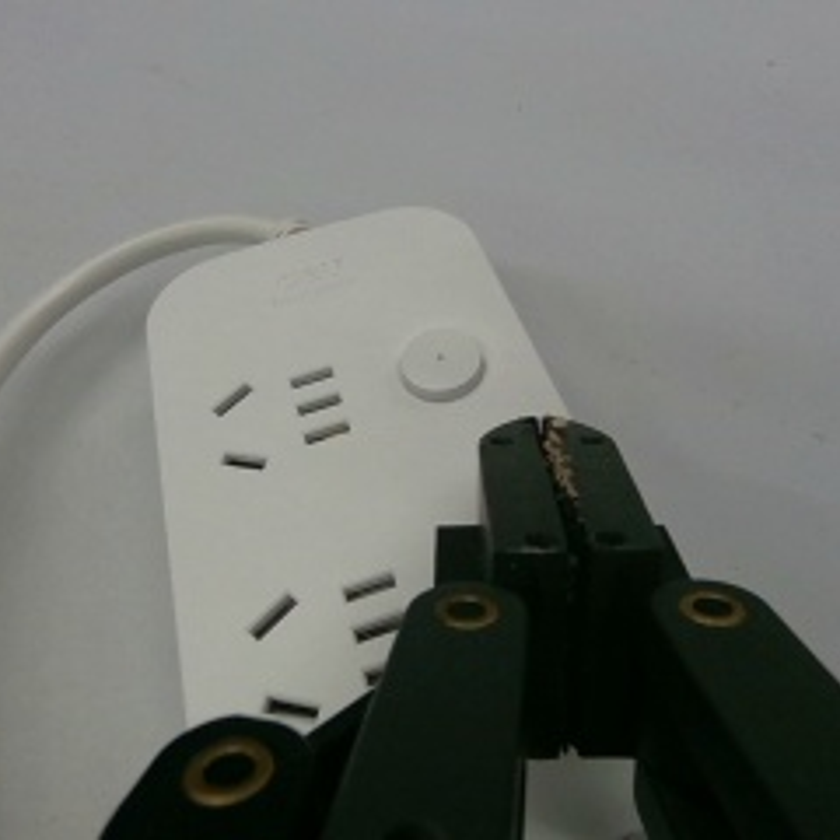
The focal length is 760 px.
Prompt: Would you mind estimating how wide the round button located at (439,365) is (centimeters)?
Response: I'd put it at 1.4 centimeters.

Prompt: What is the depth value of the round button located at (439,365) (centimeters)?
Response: Its depth is about 13.1 centimeters.

